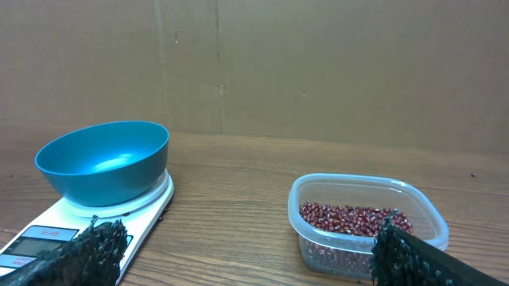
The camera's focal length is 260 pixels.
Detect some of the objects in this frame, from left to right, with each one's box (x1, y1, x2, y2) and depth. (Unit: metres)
1. white digital kitchen scale: [0, 170, 173, 284]; 0.333 m
2. blue bowl: [35, 121, 169, 207]; 0.423 m
3. clear plastic container: [288, 174, 449, 278]; 0.261 m

